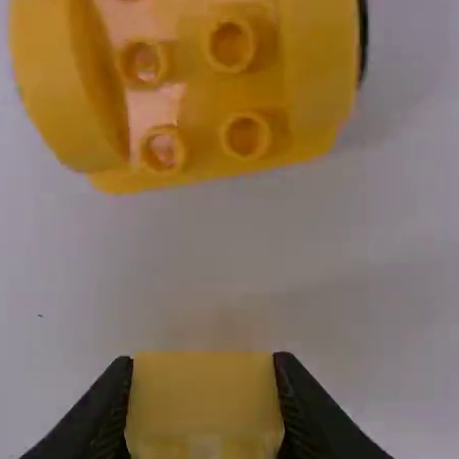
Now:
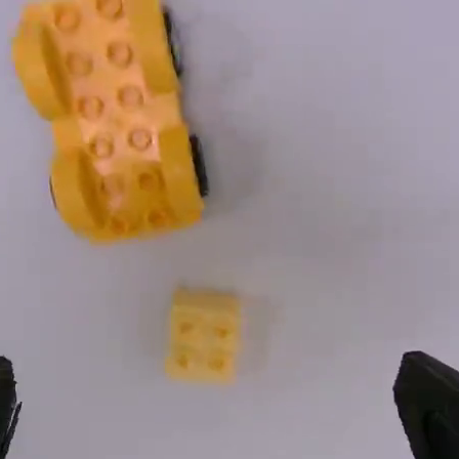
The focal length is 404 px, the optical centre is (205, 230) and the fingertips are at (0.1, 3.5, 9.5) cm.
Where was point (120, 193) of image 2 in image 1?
[169, 80]
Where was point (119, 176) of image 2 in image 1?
[170, 41]
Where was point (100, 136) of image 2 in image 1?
out of view
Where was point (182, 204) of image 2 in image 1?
[314, 98]
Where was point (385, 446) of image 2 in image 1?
out of view
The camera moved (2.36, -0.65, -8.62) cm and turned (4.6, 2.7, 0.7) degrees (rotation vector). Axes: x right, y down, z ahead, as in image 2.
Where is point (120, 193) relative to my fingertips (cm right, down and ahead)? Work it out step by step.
Match in image 1: (169, 80)
Lens distortion: small
With the camera's turn undone = (169, 80) rotated by (-4.6, -2.7, -0.7) degrees = (149, 116)
Disparity in y = 116 - 193 = -77 px
Pixels from centre = 116 - 230 = -114 px
Depth = (focal length * move down - pixels from centre * move ahead) / disparity = (404 * (-0.65) - (-114) * (-8.62)) / (-77) = (-262.6 - 982.68) / (-77) = -1245.28 / (-77) = 16.2 cm
Right of the camera = (x - centre x) * depth / focal length = (120 - 205) * 16.2 / 404 = -3.4 cm
Down from the camera = (y - centre y) * depth / focal length = (193 - 230) * 16.2 / 404 = -1.5 cm
From the fingertips = (right, down, depth) - fingertips = (-3.4, -1.5, 16.2) - (0.1, 3.5, 9.5) = (-3.5, -5.0, 6.7) cm
Between the fingers? no
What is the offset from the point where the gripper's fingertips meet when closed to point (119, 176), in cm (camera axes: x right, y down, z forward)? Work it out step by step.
Match in image 1: (170, 41)
Lens distortion: small
With the camera's turn undone = (170, 41) rotated by (-4.6, -2.7, -0.7) degrees = (150, 79)
Disparity in y = 79 - 176 = -97 px
Pixels from centre = 79 - 230 = -151 px
Depth = (focal length * move down - pixels from centre * move ahead) / disparity = (404 * (-0.65) - (-151) * (-8.62)) / (-97) = (-262.6 - 1301.62) / (-97) = -1564.22 / (-97) = 16.1 cm
Right of the camera = (x - centre x) * depth / focal length = (119 - 205) * 16.1 / 404 = -3.4 cm
Down from the camera = (y - centre y) * depth / focal length = (176 - 230) * 16.1 / 404 = -2.2 cm
From the fingertips = (right, down, depth) - fingertips = (-3.4, -2.2, 16.1) - (0.1, 3.5, 9.5) = (-3.5, -5.7, 6.6) cm
Between the fingers? no
